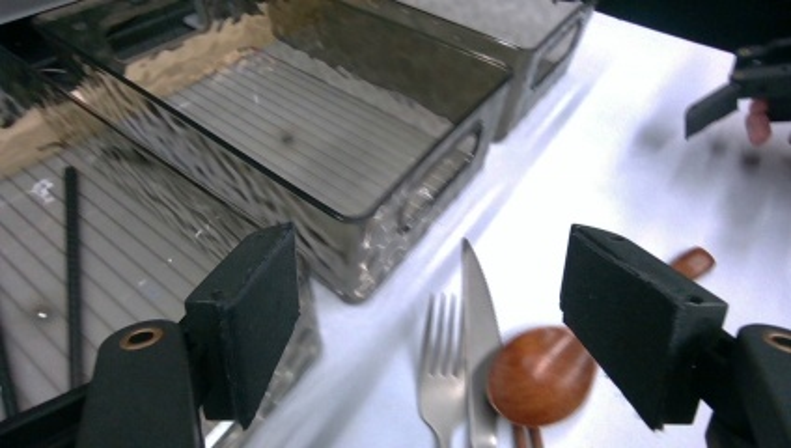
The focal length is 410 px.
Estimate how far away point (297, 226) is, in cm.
19.8
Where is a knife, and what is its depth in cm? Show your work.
Pixel: (482, 331)
Opposite edges: (465, 344), (500, 342)
Size in pixels = √((500 − 465)² + (344 − 342)²) = 35 px
Physical size ≈ 1.9 cm
Distance = focal length × physical size / size in pixels = 410 × 1.9 / 35 = 22.3 cm
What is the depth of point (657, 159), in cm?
31.8
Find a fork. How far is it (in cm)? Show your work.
Pixel: (443, 378)
Opposite edges: (420, 371), (463, 371)
Size in pixels = 463 − 420 = 43 px
Physical size ≈ 2.2 cm
Distance = focal length × physical size / size in pixels = 410 × 2.2 / 43 = 21.0 cm
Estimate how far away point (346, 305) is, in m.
0.224
